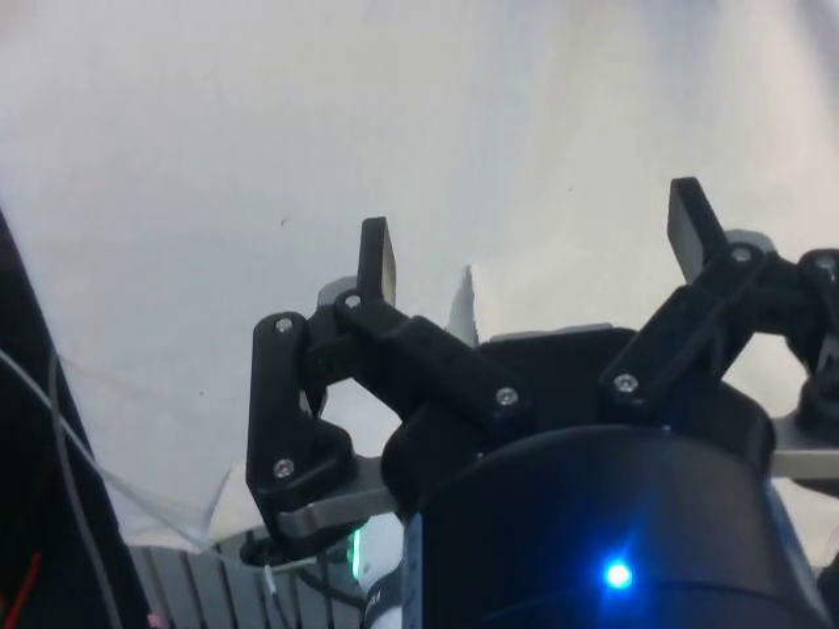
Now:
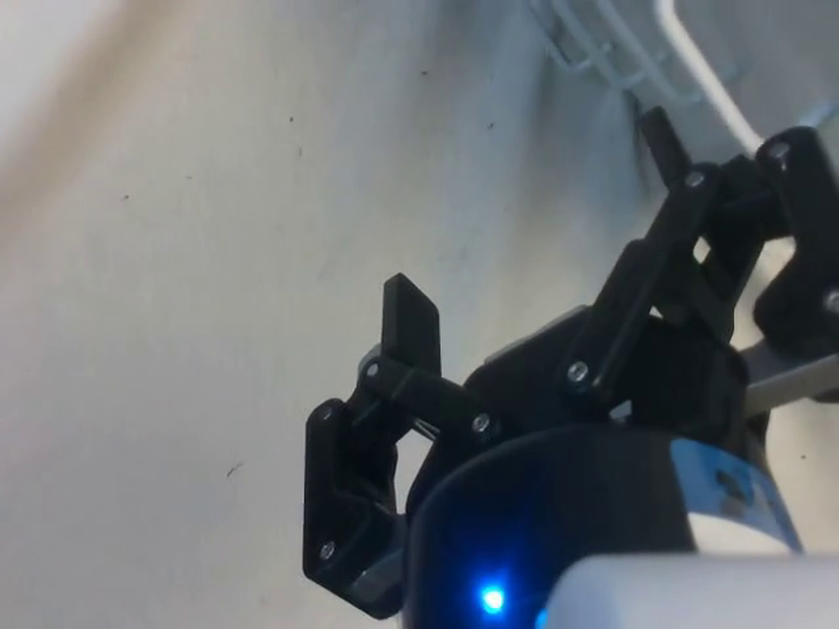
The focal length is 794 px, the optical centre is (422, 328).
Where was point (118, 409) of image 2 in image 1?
[172, 155]
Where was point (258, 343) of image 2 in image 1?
[303, 92]
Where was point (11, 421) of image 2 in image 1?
[73, 163]
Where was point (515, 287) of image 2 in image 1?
[570, 34]
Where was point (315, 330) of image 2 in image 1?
[359, 79]
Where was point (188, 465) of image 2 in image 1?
[241, 214]
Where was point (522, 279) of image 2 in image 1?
[578, 25]
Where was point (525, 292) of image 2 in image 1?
[580, 41]
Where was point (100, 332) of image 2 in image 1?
[147, 75]
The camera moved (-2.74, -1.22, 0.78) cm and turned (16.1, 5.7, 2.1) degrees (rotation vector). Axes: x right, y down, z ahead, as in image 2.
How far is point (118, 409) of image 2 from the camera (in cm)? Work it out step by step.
Match in image 1: (172, 155)
Lens distortion: small
Corrected for the turn = (172, 155) rotated by (-16.1, -5.7, -2.1) degrees = (85, 390)
Shift in x = 85 - 118 = -33 px
Pixels from centre = 85 - 422 = -337 px
Depth = (focal length · move right - pixels from centre · move ahead) / shift = (794 · (-2.74) - (-337) · 0.78) / (-33) = (-2175.56 - (-262.86)) / (-33) = -1912.7 / (-33) = 58.0 cm
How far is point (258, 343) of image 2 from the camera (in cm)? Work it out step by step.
Match in image 1: (303, 92)
Lens distortion: small
Corrected for the turn = (303, 92) rotated by (-16.1, -5.7, -2.1) degrees = (223, 325)
Shift in x = 223 - 258 = -35 px
Pixels from centre = 223 - 422 = -199 px
Depth = (focal length · move right - pixels from centre · move ahead) / shift = (794 · (-2.74) - (-199) · 0.78) / (-35) = (-2175.56 - (-155.22)) / (-35) = -2020.34 / (-35) = 57.7 cm
